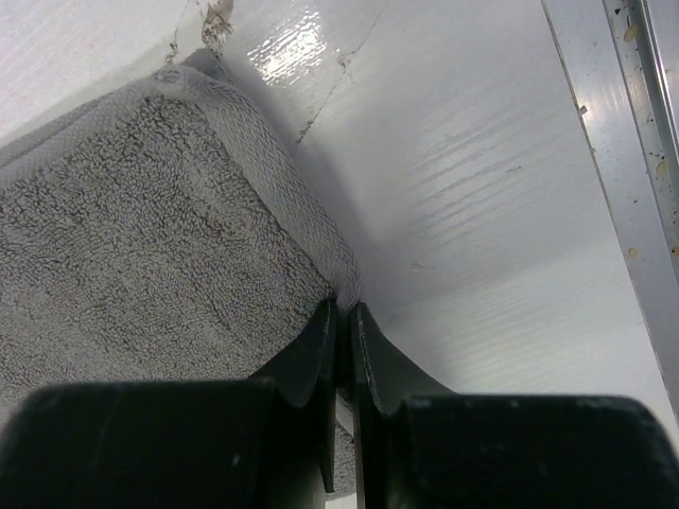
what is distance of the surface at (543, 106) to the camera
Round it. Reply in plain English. The surface at (543, 106) sits 12 cm from the camera.
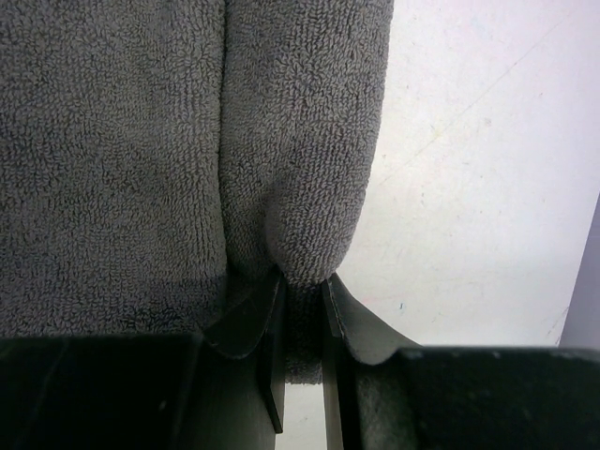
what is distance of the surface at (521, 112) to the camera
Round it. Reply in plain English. The surface at (521, 112) sits 30 cm from the camera.
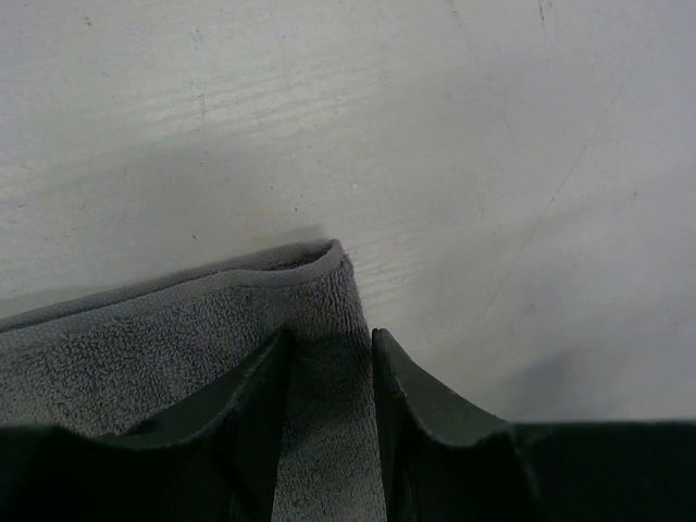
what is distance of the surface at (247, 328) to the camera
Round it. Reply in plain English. The surface at (247, 328) sits 14 cm from the camera.
